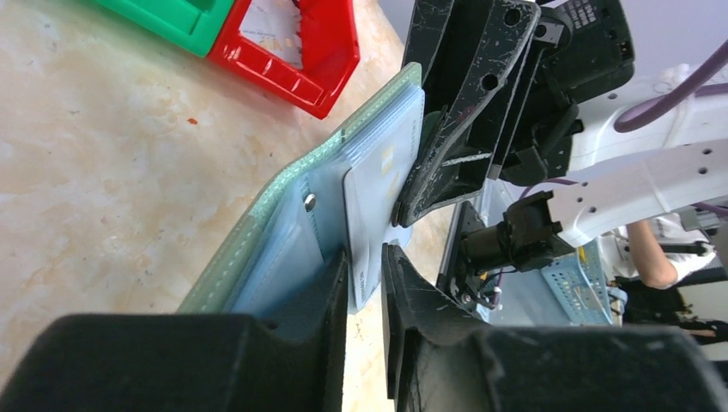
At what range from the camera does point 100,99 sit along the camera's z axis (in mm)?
233

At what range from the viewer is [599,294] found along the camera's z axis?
90.3cm

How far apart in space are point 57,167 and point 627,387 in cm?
26.5

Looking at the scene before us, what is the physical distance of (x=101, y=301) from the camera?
20.1cm

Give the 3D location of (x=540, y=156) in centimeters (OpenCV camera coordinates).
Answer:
(14.3, -4.1, 31.0)

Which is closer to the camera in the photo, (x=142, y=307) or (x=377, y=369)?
(x=142, y=307)

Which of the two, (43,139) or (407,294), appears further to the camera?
(43,139)

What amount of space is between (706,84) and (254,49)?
35.2cm

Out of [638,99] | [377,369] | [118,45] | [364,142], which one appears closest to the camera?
[364,142]

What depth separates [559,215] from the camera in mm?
451

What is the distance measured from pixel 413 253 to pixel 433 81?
0.973 ft

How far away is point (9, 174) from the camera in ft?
0.616

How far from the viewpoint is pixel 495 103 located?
0.197 m

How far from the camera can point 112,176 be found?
0.737ft

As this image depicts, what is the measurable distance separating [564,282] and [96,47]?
0.890 m

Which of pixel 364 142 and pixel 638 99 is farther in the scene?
pixel 638 99

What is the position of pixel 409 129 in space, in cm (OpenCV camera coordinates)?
(1.5, -3.1, 14.8)

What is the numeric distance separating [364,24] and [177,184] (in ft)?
1.369

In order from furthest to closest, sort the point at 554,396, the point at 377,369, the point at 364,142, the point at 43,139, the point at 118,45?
the point at 377,369 > the point at 118,45 > the point at 43,139 > the point at 364,142 > the point at 554,396

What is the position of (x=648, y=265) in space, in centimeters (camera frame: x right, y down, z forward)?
(97.3, 20.8, 128.2)

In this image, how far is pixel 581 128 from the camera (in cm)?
30.3

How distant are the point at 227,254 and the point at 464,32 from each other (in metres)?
0.169

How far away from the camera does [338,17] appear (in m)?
0.369
